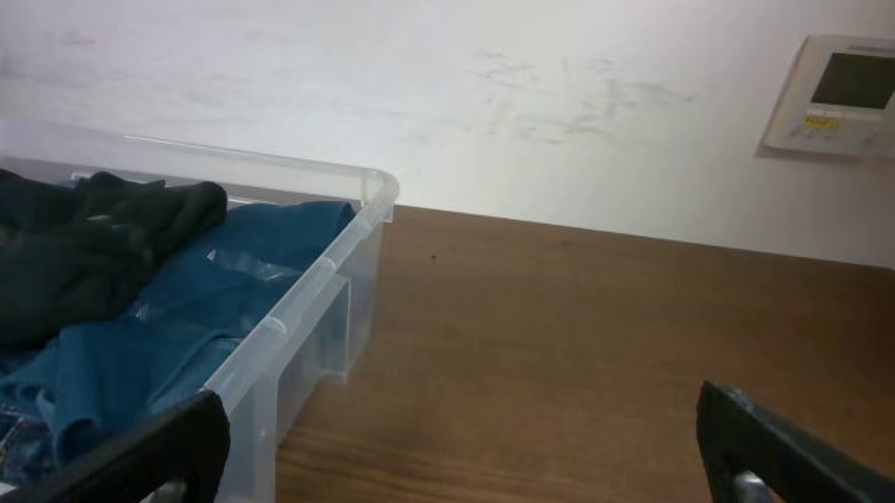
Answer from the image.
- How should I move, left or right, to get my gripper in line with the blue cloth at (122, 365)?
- Left.
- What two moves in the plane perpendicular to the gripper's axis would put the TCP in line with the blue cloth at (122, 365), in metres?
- 0.147 m to the left and 0.062 m down.
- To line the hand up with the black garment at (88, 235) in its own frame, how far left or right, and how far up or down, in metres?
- 0.196 m to the left and 0.024 m down.
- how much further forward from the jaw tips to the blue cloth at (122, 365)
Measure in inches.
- 3.6 in.
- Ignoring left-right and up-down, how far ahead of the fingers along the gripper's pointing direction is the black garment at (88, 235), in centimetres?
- 15.5 cm.
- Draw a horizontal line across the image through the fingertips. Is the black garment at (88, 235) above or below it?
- Above.
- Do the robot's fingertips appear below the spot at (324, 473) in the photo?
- No.
